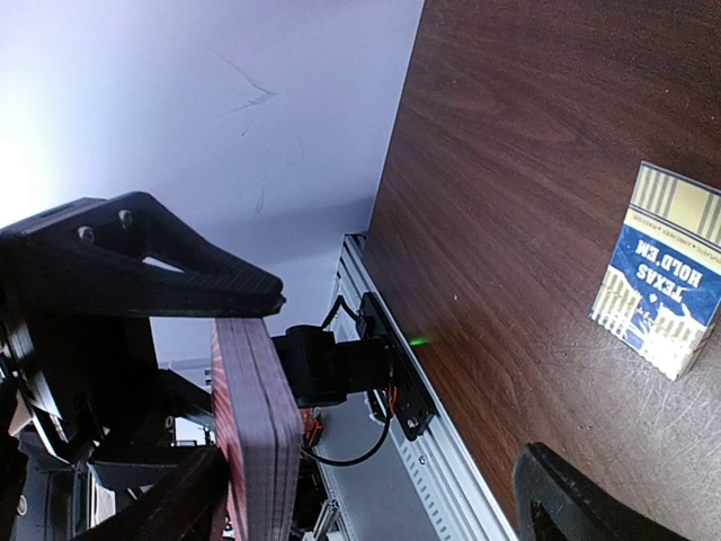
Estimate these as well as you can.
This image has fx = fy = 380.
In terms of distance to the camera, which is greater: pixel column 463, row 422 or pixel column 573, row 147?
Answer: Pixel column 463, row 422
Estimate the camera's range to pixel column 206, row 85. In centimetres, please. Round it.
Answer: About 40 centimetres
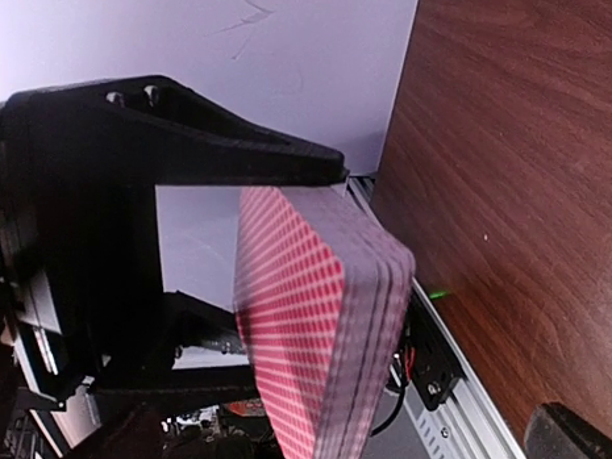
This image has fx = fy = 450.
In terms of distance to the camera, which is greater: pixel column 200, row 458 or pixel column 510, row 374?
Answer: Pixel column 200, row 458
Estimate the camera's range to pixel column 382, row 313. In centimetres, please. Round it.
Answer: About 8 centimetres
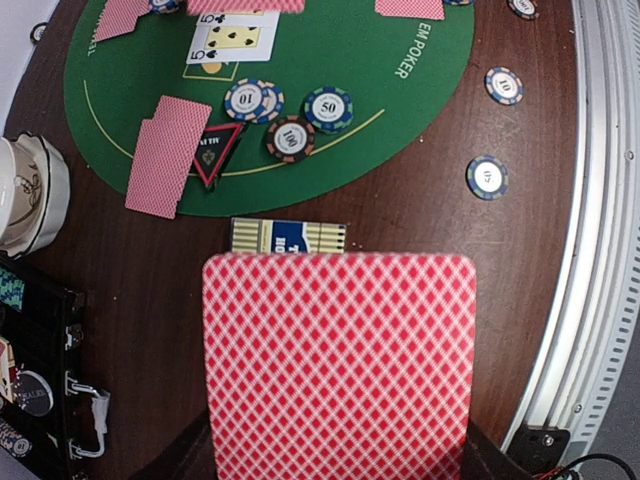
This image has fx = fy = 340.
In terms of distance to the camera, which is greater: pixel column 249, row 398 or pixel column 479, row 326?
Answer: Pixel column 479, row 326
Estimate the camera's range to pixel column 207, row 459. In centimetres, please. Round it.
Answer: About 7 centimetres
